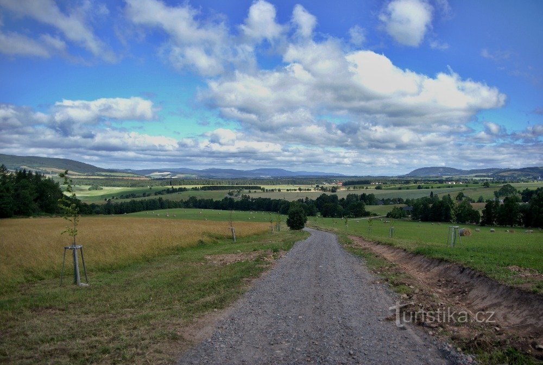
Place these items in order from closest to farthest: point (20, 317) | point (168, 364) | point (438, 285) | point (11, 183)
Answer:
point (168, 364) → point (20, 317) → point (438, 285) → point (11, 183)

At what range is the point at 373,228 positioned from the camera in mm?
68438

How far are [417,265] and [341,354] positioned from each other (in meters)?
12.4

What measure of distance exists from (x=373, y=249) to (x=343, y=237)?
1399 centimetres

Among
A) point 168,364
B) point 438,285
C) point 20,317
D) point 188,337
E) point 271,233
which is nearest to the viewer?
point 168,364

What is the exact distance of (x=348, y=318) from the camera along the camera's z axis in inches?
342

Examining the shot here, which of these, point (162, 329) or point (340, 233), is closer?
point (162, 329)

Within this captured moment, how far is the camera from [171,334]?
738 cm

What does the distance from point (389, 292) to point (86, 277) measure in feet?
39.5

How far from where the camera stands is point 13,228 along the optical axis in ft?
103

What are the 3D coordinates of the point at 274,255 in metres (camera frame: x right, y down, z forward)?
(0.19, 4.52, 20.89)

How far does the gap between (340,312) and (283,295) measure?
247cm

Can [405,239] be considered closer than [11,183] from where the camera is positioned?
Yes

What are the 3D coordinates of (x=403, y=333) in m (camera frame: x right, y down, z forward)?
(3.00, 3.44, 7.62)

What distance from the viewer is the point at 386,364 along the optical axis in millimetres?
6148

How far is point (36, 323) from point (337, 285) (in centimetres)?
929

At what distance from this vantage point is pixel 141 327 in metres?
7.88

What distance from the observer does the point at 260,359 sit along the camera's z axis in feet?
20.9

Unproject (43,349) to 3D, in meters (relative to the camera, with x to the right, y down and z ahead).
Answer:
(-4.63, 3.39, 6.80)

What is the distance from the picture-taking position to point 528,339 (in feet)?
22.4

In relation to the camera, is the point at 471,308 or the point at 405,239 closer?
the point at 471,308

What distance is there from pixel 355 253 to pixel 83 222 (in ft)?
123

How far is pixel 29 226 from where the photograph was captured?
3784cm
